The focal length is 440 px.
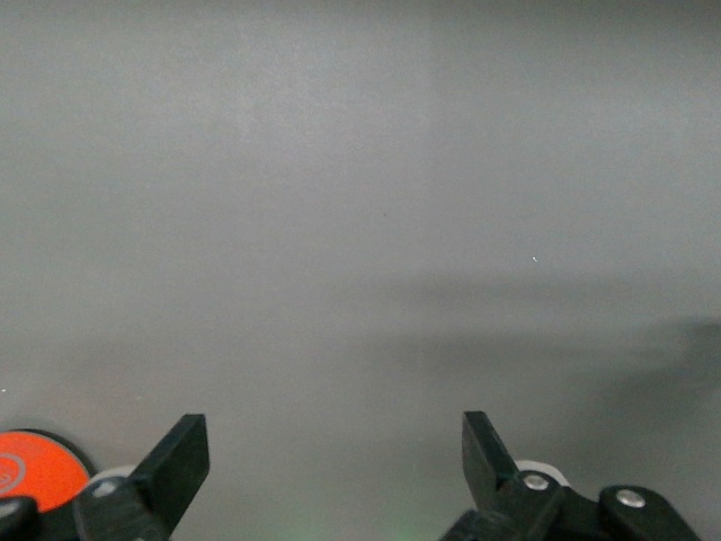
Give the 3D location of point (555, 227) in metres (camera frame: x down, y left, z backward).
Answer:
(-0.058, -0.230, -0.521)

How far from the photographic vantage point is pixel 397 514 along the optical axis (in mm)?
624

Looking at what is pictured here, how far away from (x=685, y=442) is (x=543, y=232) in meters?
0.360

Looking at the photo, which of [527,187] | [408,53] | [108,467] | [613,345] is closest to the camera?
[408,53]

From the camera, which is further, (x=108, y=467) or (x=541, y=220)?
(x=108, y=467)

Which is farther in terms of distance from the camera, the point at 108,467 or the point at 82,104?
the point at 108,467

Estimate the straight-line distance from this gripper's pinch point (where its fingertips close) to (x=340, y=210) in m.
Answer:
0.384

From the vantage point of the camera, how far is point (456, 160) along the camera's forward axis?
1.657ft

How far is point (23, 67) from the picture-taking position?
0.490 metres

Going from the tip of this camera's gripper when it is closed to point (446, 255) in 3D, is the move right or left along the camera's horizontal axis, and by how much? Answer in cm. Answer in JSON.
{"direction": "right", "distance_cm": 11.1}

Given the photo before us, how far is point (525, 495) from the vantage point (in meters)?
0.100

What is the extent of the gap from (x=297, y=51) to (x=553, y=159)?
0.315 m

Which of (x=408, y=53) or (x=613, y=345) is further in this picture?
(x=613, y=345)

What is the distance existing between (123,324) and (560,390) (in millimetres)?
578

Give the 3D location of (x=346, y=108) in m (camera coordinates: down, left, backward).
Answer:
(-0.189, 0.020, -0.494)

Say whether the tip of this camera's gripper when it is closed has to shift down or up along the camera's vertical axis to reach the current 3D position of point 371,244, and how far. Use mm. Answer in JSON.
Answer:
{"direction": "up", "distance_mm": 100}

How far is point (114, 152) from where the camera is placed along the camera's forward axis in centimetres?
51.1

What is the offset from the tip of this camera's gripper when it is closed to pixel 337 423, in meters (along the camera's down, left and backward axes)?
(0.138, 0.026, -0.427)

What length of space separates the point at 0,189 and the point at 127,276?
7.02 inches

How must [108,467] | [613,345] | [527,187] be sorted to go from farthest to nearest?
1. [108,467]
2. [613,345]
3. [527,187]

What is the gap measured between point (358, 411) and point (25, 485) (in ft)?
1.384

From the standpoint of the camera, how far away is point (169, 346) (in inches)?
22.40

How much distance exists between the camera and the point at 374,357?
0.566m

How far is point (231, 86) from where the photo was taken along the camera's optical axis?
1.609 ft

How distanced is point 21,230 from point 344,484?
53.4cm

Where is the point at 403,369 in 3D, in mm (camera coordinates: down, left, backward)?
(122, -52, -569)

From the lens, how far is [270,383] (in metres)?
0.578
